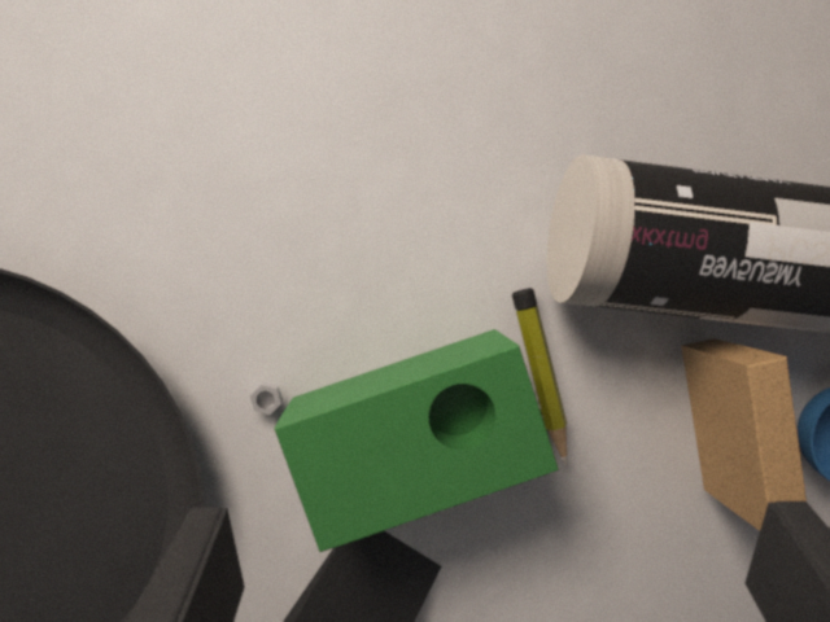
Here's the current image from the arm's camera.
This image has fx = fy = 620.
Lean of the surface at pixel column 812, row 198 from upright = 45 degrees
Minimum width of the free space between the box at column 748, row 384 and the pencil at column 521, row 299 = 63 mm
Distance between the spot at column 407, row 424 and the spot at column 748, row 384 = 139 mm
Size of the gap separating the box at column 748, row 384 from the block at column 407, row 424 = 82 mm
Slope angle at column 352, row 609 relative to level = 24 degrees
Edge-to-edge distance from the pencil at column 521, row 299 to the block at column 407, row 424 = 8 mm
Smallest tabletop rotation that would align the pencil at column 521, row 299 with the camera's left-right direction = 75 degrees
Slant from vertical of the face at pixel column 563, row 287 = 0 degrees
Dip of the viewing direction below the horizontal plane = 84 degrees
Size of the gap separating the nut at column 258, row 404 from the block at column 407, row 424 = 5 mm
